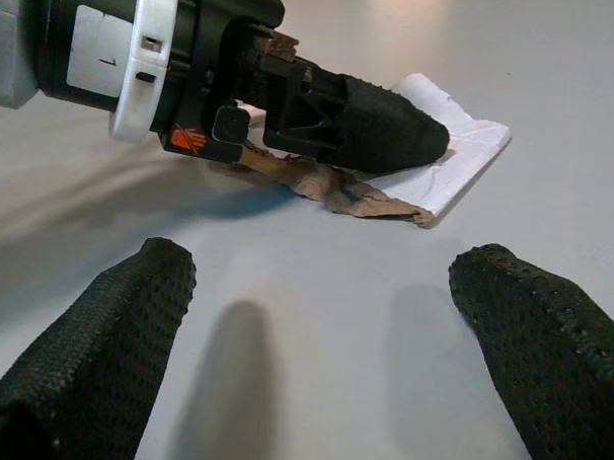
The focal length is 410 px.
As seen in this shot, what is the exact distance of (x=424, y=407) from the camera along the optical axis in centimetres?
9.9

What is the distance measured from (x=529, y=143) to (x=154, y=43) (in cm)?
14.6

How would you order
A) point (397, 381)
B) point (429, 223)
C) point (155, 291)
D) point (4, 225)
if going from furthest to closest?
point (4, 225) → point (429, 223) → point (397, 381) → point (155, 291)

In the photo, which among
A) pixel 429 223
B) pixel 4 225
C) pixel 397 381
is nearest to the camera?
pixel 397 381

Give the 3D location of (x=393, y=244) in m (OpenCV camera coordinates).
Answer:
(0.030, 0.005, 0.141)

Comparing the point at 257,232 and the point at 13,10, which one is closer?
the point at 13,10

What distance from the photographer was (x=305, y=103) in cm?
13.8

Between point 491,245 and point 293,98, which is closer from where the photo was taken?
point 491,245

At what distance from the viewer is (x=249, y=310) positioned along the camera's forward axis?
0.13 meters

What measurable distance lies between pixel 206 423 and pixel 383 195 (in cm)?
9.9

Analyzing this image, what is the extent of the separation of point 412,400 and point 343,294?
3.8 cm

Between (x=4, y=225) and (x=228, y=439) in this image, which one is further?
(x=4, y=225)

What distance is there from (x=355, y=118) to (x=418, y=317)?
0.231 feet

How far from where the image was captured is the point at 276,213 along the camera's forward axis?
6.52 inches

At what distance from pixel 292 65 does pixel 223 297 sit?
7.9cm

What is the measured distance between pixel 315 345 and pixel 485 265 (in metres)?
0.05

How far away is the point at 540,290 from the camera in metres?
0.07

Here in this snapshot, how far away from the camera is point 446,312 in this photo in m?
0.12

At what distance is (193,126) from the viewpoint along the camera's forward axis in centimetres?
13.3

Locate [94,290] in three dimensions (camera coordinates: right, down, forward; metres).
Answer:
(-0.037, 0.010, 0.070)

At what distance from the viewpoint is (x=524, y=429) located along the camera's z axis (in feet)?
0.25

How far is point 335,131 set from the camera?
0.483 ft

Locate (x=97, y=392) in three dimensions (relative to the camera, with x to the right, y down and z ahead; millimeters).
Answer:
(-31, 24, 60)
